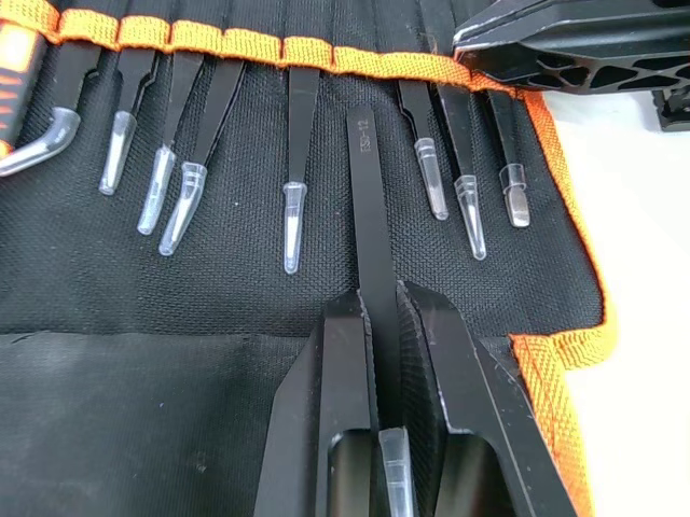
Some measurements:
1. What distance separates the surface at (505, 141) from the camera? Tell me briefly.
135 mm from the camera.
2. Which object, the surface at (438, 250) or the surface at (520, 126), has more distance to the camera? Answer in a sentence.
The surface at (520, 126) is deeper.
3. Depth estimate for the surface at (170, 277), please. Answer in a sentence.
The camera is 104 mm from the surface at (170, 277).
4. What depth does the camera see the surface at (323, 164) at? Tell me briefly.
Looks like 123 mm.
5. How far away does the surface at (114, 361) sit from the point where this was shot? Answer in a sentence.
I'd estimate 96 mm.
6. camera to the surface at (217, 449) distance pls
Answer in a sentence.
I'd say 91 mm.
